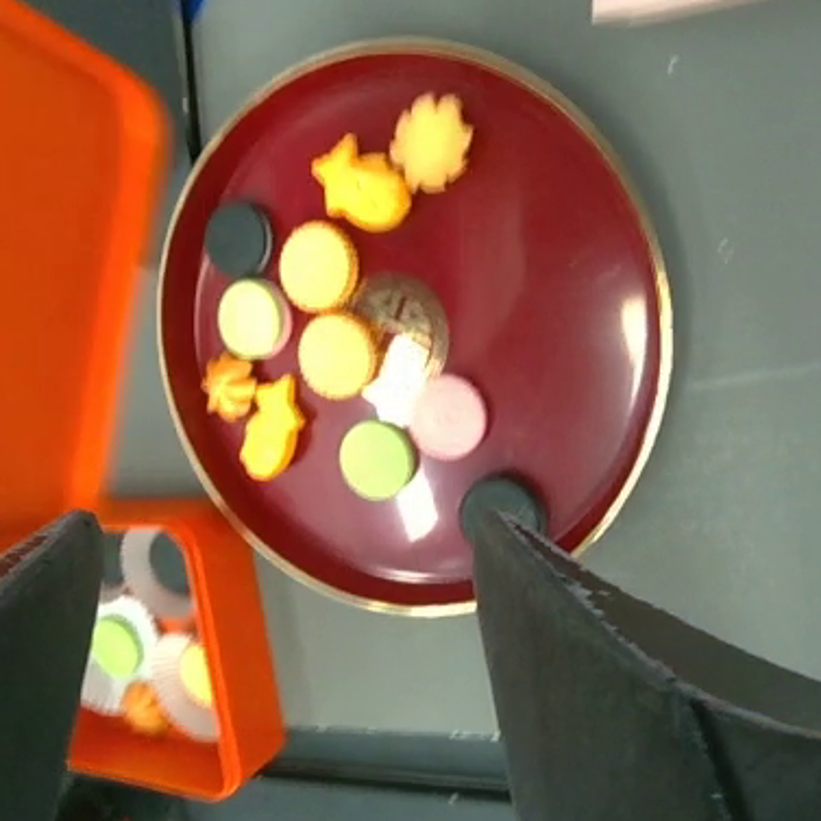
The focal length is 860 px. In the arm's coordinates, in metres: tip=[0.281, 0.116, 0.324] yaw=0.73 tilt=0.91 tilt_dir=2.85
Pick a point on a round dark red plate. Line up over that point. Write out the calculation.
Round dark red plate: at (591, 297)
Where the gripper would land: (648, 381)
Gap right in the picture ≈ -0.030 m
Gap up in the picture ≈ 0.039 m
Picture right, in the arm's axes = (cos(yaw), sin(yaw)) = (cos(0.73), sin(0.73)) = (0.745, 0.667)
Picture up, in the arm's axes = (-sin(yaw), cos(yaw)) = (-0.667, 0.745)
Move = gap right × picture right + gap up × picture up = -0.030 × (0.745, 0.667) + 0.039 × (-0.667, 0.745) = (-0.048, 0.009) m
Goal = tip + move = (0.281, 0.116) + (-0.048, 0.009) = (0.233, 0.125) m
Length of the move = √((-0.048)² + 0.009²) = 0.049 m
Lined up before the move (within 0.02 m)? 0.049 ≥ 0.02, so no
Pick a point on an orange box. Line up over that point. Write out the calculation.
Orange box: at (236, 717)
Where the gripper would land: (648, 381)
Gap right in the picture ≈ -0.228 m
Gap up in the picture ≈ -0.224 m
Picture right, in the arm's axes = (cos(yaw), sin(yaw)) = (cos(0.73), sin(0.73)) = (0.745, 0.667)
Picture up, in the arm's axes = (-sin(yaw), cos(yaw)) = (-0.667, 0.745)
Move = gap right × picture right + gap up × picture up = -0.228 × (0.745, 0.667) + (-0.224) × (-0.667, 0.745) = (-0.020, -0.319) m
Goal = tip + move = (0.281, 0.116) + (-0.020, -0.319) = (0.261, -0.203) m
Length of the move = √((-0.020)² + (-0.319)²) = 0.320 m
Lined up before the move (within 0.02 m)? 0.320 ≥ 0.02, so no
